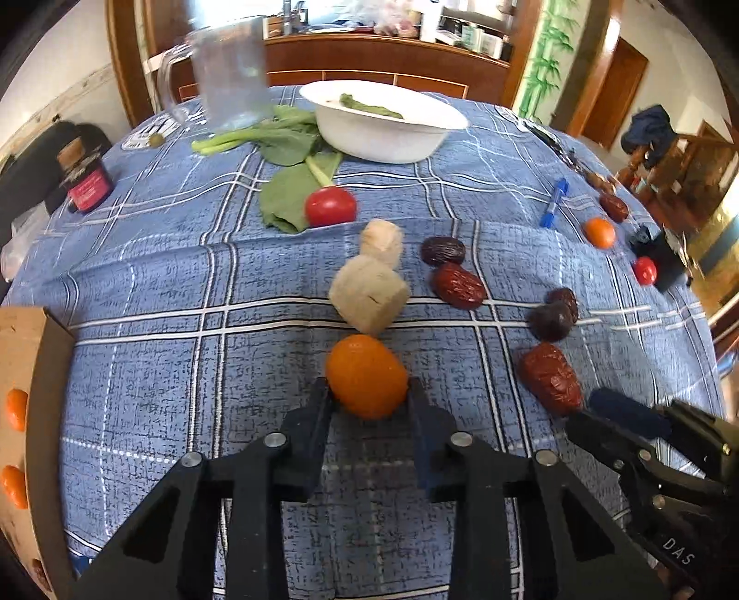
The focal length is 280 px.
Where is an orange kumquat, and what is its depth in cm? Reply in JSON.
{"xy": [366, 381], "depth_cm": 10.3}
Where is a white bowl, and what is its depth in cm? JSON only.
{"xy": [383, 124], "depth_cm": 17.4}
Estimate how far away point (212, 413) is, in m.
0.12
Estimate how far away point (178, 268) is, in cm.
15.6
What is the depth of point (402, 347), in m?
0.14
